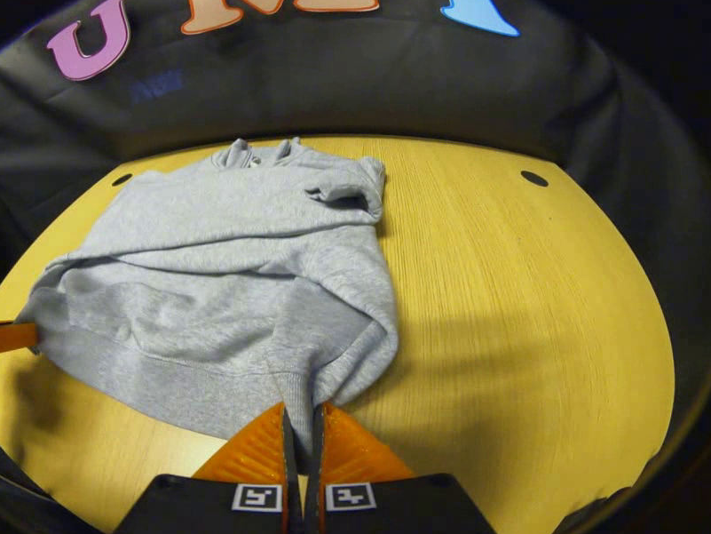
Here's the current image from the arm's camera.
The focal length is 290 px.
What depth would a depth sensor at the camera report for the hem near column 180, row 379 in inches? Format: JSON

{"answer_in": 6.2}

distance camera the spot at pixel column 136, row 143
Answer in inches. Format: JSON

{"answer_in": 18.1}

Which of the spot at pixel column 119, row 391 or the spot at pixel column 448, row 130 is the shorter distance from the camera? Format: JSON

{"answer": "spot at pixel column 119, row 391"}

I'm trying to tell which is farther from the camera, the spot at pixel column 404, row 225 or the spot at pixel column 432, row 435. Format: JSON

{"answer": "spot at pixel column 404, row 225"}

